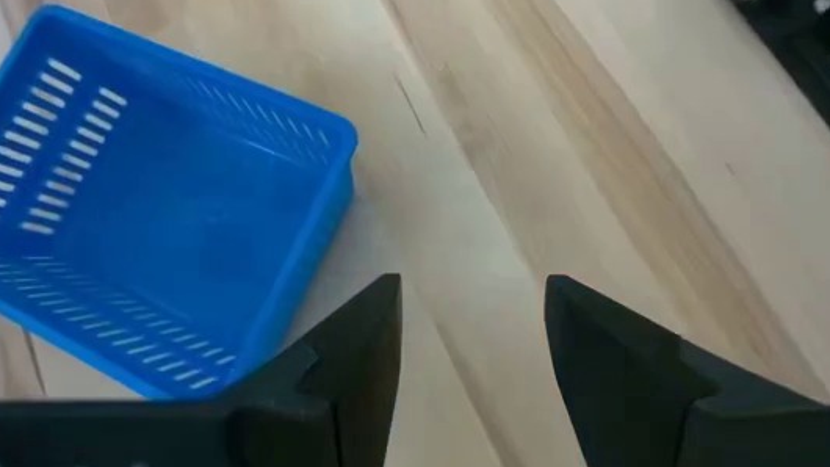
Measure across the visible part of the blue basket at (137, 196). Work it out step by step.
Actual size ≈ 11.3 cm
Edges: (63, 348), (201, 63)
Size in the image = √((201 − 63)² + (348 − 63)²) = 317 px
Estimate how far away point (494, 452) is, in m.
0.204
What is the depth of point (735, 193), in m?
0.213
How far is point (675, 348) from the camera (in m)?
0.071
